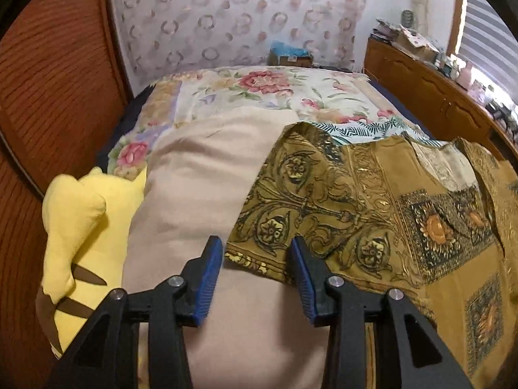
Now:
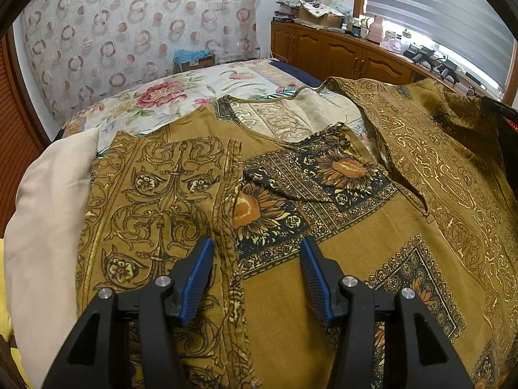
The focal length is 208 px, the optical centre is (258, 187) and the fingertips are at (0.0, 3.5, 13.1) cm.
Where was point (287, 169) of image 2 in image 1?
[451, 210]
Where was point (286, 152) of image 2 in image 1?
[449, 197]
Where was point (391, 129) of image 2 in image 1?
[493, 195]
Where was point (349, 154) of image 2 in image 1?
[475, 209]
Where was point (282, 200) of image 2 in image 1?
[452, 230]
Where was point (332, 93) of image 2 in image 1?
[458, 151]
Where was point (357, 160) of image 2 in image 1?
[479, 214]
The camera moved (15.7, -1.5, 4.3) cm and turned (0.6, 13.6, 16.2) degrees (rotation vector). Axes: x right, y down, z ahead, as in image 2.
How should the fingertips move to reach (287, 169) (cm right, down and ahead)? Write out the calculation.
In image 1: (451, 210)
Lens distortion: too large to triangulate
Estimated depth ≈ 16.4 cm
Right of the camera = (x - centre x) * depth / focal length = (287 - 258) * 16.4 / 208 = 2.3 cm
Down from the camera = (y - centre y) * depth / focal length = (169 - 187) * 16.4 / 208 = -1.4 cm
Offset = (right, down, depth) - fingertips = (2.3, -1.4, 16.4) - (0.0, 3.5, 13.1) = (2.3, -4.9, 3.3) cm
Between the fingers? no
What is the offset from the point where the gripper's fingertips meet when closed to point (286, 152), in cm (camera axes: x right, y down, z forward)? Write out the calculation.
In image 1: (449, 197)
Lens distortion: too large to triangulate
Estimated depth ≈ 17.8 cm
Right of the camera = (x - centre x) * depth / focal length = (286 - 258) * 17.8 / 208 = 2.4 cm
Down from the camera = (y - centre y) * depth / focal length = (152 - 187) * 17.8 / 208 = -3.0 cm
Offset = (right, down, depth) - fingertips = (2.4, -3.0, 17.8) - (0.0, 3.5, 13.1) = (2.4, -6.5, 4.7) cm
Between the fingers? no
